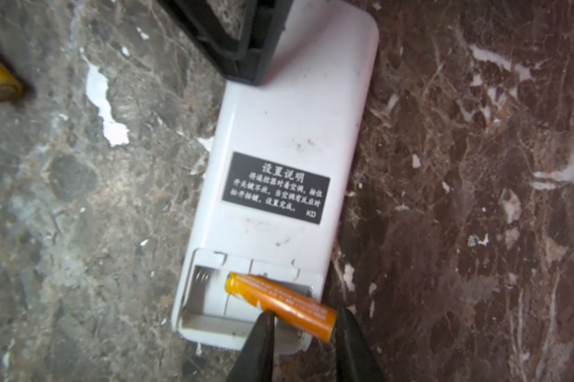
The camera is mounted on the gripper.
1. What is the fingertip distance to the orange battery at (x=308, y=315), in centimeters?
0.8
